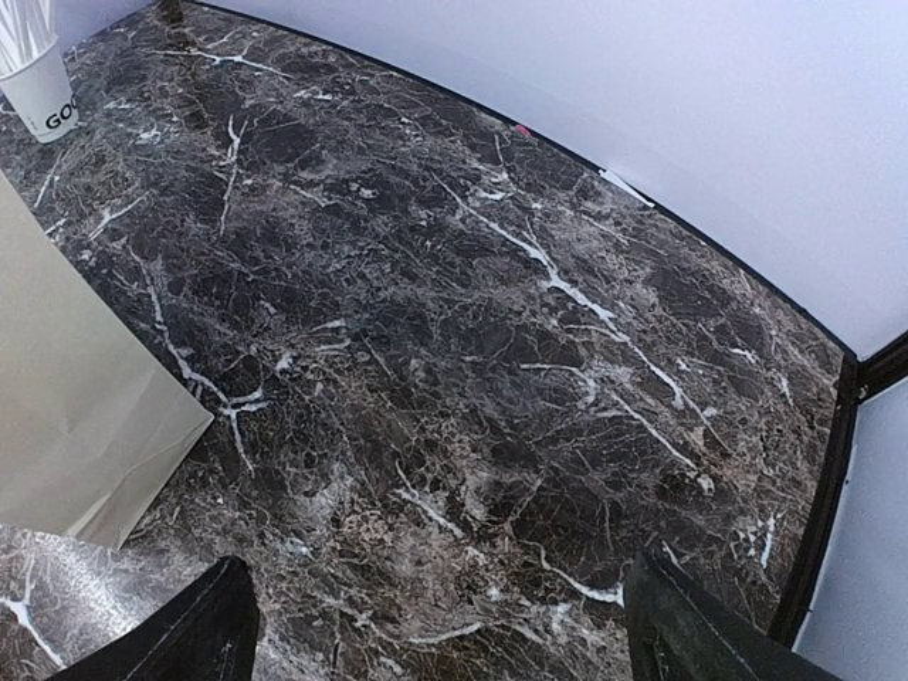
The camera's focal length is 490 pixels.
> How far away does the paper bag near (100, 424) sit from the point where this was shot in centimeters?
19.0 cm
> how much do we shift the wrist sideways to center the fingers on the paper bag near (100, 424)
I need it in centimeters.
16.3 cm to the left
